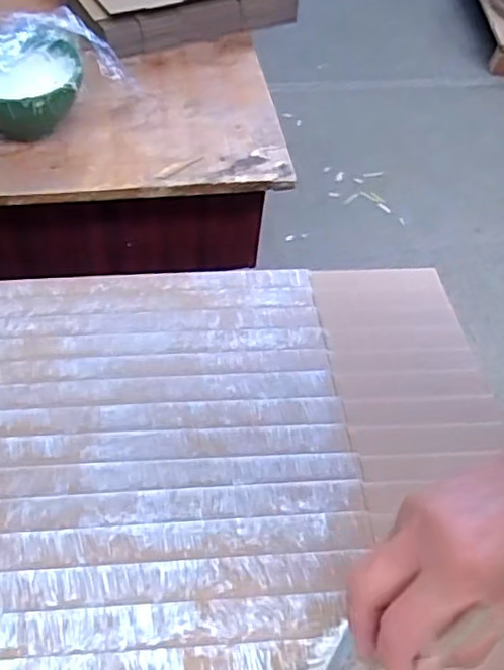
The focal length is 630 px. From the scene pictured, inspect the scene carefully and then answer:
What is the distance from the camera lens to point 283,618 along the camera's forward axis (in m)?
0.40

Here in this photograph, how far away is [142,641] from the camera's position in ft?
1.26

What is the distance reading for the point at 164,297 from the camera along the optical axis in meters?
0.59

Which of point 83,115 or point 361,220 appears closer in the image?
point 83,115

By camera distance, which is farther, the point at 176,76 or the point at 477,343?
the point at 477,343

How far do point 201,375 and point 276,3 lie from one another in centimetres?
59.3

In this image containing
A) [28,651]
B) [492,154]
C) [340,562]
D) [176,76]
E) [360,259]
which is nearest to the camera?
[28,651]

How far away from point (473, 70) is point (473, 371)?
208.6cm

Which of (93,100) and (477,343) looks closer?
(93,100)

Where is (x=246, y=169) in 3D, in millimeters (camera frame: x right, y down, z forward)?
(-7, -183, 701)

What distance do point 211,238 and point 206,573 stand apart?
1.615 feet

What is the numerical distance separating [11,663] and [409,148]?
1.94 m

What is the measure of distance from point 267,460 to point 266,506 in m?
0.04

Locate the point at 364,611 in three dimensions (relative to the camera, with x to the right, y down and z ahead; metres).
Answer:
(0.054, 0.134, 0.308)

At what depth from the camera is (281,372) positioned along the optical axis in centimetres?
54.3

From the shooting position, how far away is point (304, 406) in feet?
1.70

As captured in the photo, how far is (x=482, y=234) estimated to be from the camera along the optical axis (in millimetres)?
1777

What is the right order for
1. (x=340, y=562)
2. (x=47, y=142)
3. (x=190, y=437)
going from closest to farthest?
1. (x=340, y=562)
2. (x=190, y=437)
3. (x=47, y=142)

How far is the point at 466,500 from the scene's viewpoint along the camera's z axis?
299 millimetres

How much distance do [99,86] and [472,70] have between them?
1.95 meters

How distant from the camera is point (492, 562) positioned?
0.916 ft

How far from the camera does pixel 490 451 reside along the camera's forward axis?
1.647 feet

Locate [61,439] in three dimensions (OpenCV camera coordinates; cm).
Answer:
(-14.5, 7.9, 47.6)
